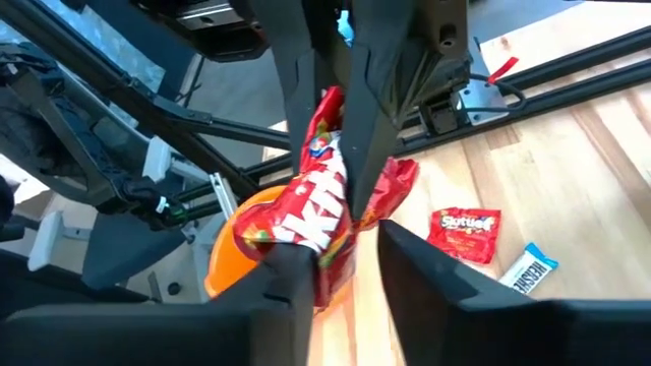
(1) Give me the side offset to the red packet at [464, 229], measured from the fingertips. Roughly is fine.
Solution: Right by 16 cm.
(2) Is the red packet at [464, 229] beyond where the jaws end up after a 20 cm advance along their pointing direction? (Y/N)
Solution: Y.
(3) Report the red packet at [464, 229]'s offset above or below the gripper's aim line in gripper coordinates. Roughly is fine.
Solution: Down by 15 cm.
